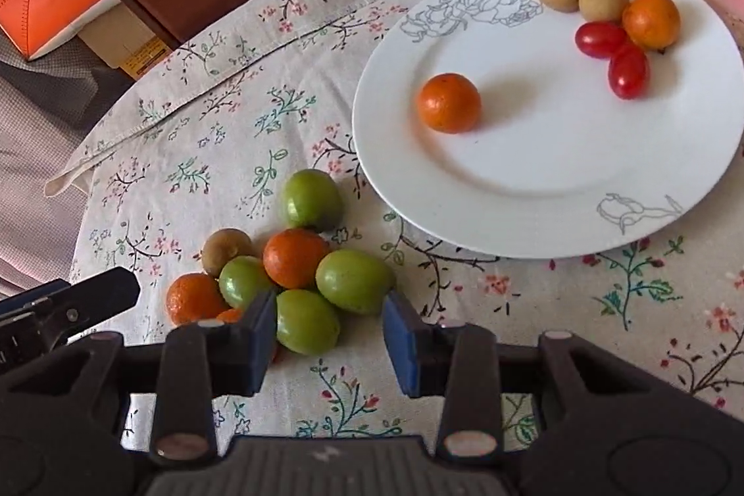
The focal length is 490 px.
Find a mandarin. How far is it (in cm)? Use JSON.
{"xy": [449, 102], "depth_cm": 21.7}
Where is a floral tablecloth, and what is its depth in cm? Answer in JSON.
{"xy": [562, 295], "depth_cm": 16.9}
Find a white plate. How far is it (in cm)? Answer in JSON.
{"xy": [550, 199], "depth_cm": 18.6}
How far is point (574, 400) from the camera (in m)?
0.063
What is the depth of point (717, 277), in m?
0.137
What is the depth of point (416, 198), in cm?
21.2
